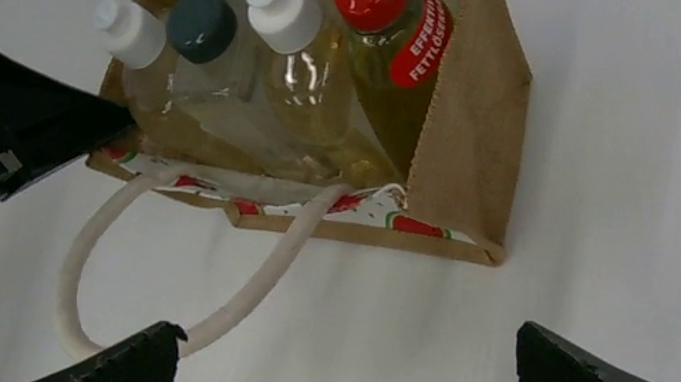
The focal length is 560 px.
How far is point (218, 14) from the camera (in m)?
0.276
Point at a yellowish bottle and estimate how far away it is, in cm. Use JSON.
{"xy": [306, 78], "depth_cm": 27.6}
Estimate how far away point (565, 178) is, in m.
0.368
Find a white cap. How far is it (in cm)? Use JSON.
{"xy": [283, 12], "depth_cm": 25.1}
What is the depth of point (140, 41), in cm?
29.8
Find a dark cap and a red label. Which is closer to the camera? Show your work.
Dark cap: at (202, 26), depth ~ 27.5 cm
Red label: at (417, 61), depth ~ 24.4 cm
Comparison: 24.4 < 27.5
Closer to the camera: red label
